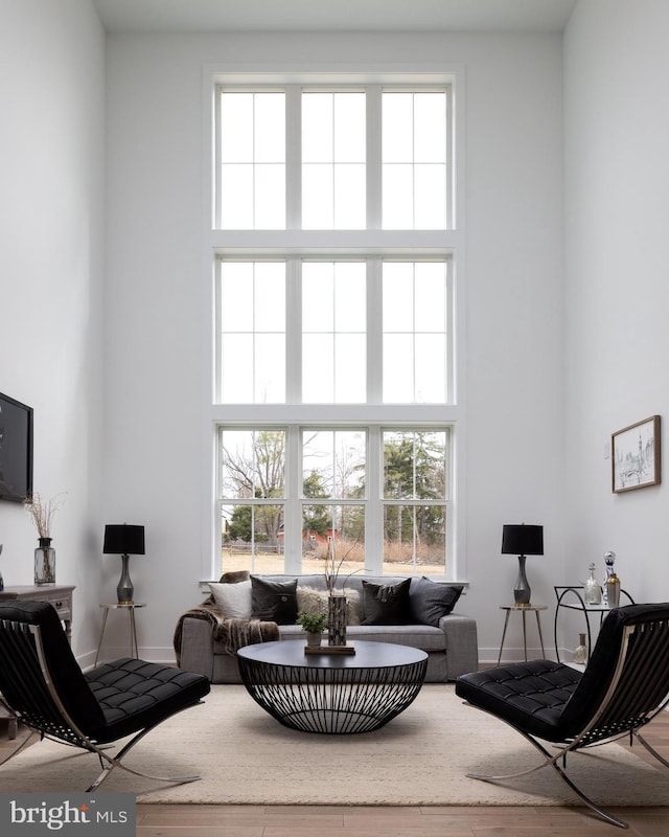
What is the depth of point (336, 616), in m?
6.082
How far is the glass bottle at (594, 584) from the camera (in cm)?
664.1
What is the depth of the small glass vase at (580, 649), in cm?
749.2
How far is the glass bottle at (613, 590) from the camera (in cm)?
638.5
